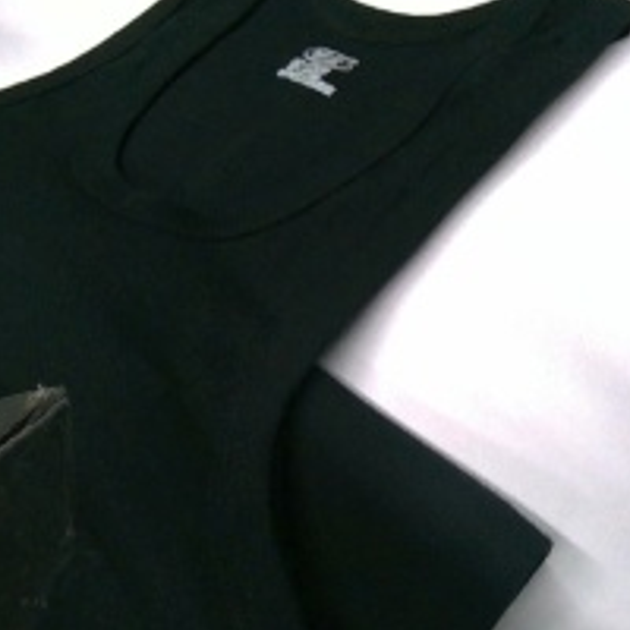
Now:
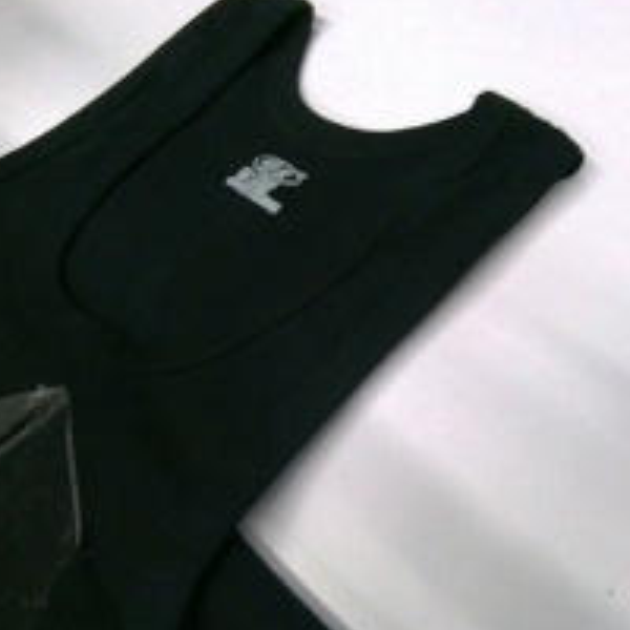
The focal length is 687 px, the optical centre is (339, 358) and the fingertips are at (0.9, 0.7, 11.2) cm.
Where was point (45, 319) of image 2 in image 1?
[107, 202]
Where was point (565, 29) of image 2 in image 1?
out of view
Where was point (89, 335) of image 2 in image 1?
[153, 212]
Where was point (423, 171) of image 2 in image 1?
[478, 43]
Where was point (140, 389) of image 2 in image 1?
[209, 252]
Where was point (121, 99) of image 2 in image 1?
[166, 12]
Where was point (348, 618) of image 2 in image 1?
[434, 437]
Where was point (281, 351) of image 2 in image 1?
[349, 208]
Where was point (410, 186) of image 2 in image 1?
[465, 57]
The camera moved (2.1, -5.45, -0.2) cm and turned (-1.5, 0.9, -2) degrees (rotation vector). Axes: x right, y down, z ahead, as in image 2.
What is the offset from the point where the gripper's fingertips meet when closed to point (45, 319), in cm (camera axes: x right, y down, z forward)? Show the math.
Same point in image 1: (107, 202)
Lens distortion: small
With the camera's turn undone = (107, 202) rotated by (1.5, -0.9, 2) degrees = (99, 174)
Disparity in y = 174 - 319 = -145 px
Pixels from centre = 174 - 358 = -184 px
Depth = (focal length · move down - pixels from centre · move ahead) / disparity = (687 · (-5.45) - (-184) · (-0.2)) / (-145) = (-3744.15 - 36.8) / (-145) = -3780.95 / (-145) = 26.1 cm
Right of the camera = (x - centre x) · depth / focal length = (45 - 339) · 26.1 / 687 = -11.2 cm
Down from the camera = (y - centre y) · depth / focal length = (319 - 358) · 26.1 / 687 = -1.5 cm
Offset = (right, down, depth) - fingertips = (-11.2, -1.5, 26.1) - (0.9, 0.7, 11.2) = (-12.1, -2.2, 14.9) cm
Between the fingers? no
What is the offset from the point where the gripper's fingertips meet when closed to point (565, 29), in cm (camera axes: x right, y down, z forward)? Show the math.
Same point in image 1: out of view, so can't triangulate
Depth by eye ≈ 29.4 cm
Right of the camera = (x - centre x) · depth / focal length = (565 - 339) · 29.4 / 687 = 9.7 cm
Down from the camera = (y - centre y) · depth / focal length = (29 - 358) · 29.4 / 687 = -14.1 cm
Offset = (right, down, depth) - fingertips = (9.7, -14.1, 29.4) - (0.9, 0.7, 11.2) = (8.8, -14.8, 18.2) cm
Between the fingers? no
